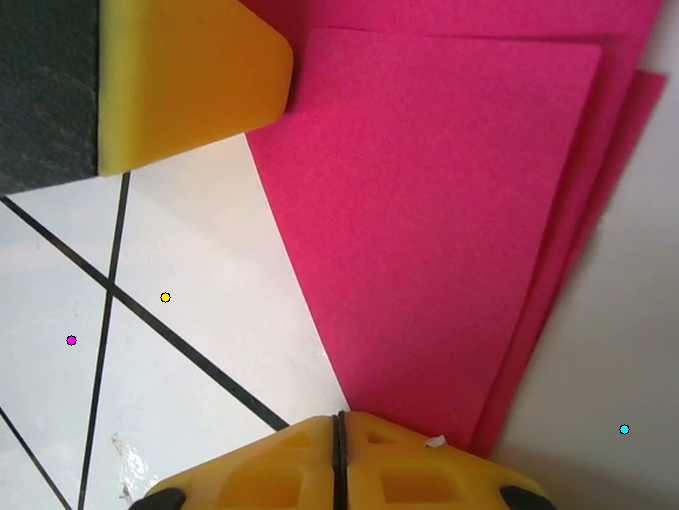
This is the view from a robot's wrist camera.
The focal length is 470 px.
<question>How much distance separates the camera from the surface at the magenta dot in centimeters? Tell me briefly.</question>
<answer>16.4 centimeters, roughly.</answer>
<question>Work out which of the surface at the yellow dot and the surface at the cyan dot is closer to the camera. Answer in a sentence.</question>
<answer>The surface at the cyan dot is closer.</answer>
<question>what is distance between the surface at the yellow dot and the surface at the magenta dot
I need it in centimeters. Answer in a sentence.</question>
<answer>My estimate is 6.3 centimeters.</answer>
